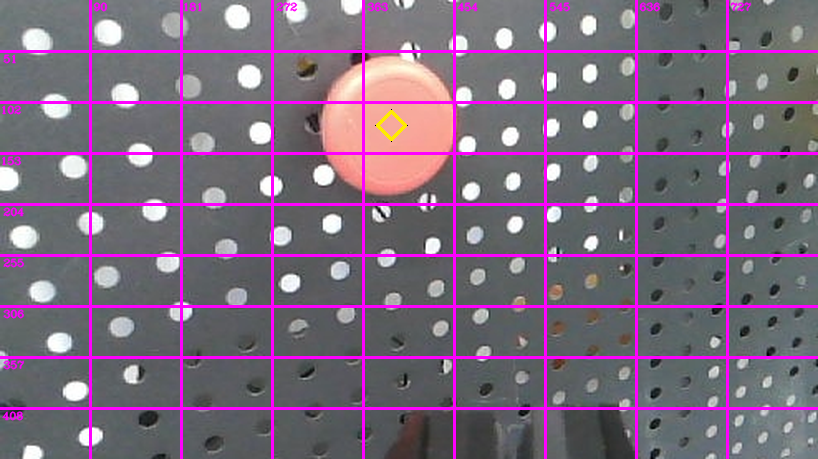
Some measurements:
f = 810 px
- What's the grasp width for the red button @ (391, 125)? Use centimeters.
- I'd put it at 3.9 cm.
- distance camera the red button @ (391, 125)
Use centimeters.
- I'd estimate 22.5 cm.
